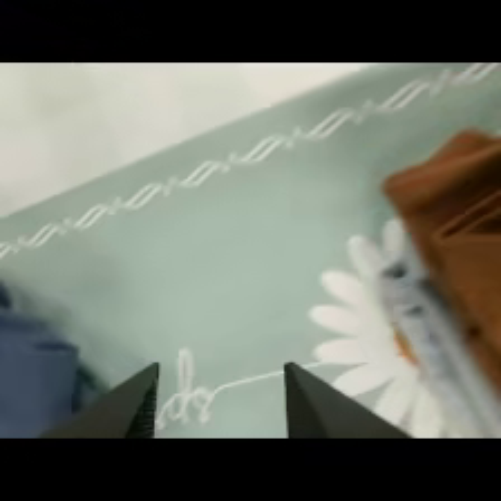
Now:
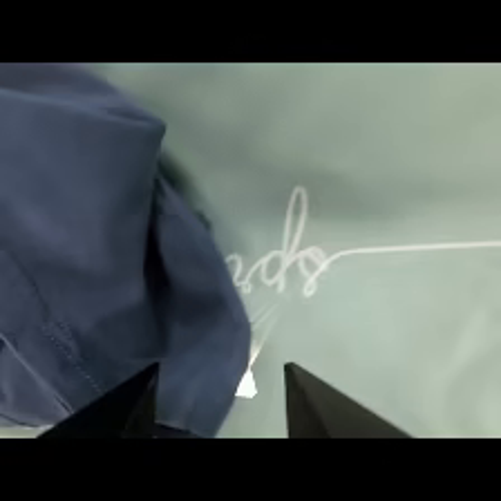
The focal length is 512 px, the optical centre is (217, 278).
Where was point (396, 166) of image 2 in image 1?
[253, 316]
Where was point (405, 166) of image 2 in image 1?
[258, 315]
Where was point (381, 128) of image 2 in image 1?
[238, 294]
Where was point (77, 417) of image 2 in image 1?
on the gripper
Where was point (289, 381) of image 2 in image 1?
on the gripper
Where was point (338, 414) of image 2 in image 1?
on the gripper
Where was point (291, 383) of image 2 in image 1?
on the gripper
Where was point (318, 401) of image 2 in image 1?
on the gripper
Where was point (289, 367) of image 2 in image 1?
on the gripper
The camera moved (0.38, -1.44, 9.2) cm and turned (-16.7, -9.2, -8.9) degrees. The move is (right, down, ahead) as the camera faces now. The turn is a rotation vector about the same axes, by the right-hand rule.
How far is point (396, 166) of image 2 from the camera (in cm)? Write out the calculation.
Same point in image 1: (253, 316)
Lens distortion: small
Without the rotation = (253, 316) rotated by (16.7, 9.2, 8.9) degrees = (344, 176)
Disparity in x = 344 - 396 = -52 px
Pixels from centre = 344 - 217 = 127 px
Depth = (focal length * move right - pixels from centre * move ahead) / disparity = (512 * 0.38 - 127 * 9.2) / (-52) = (194.56 - 1168.4) / (-52) = -973.84 / (-52) = 18.7 cm
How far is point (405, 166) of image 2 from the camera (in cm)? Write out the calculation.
Same point in image 1: (258, 315)
Lens distortion: small
Without the rotation = (258, 315) rotated by (16.7, 9.2, 8.9) degrees = (350, 176)
Disparity in x = 350 - 405 = -55 px
Pixels from centre = 350 - 217 = 133 px
Depth = (focal length * move right - pixels from centre * move ahead) / disparity = (512 * 0.38 - 133 * 9.2) / (-55) = (194.56 - 1223.6) / (-55) = -1029.04 / (-55) = 18.7 cm
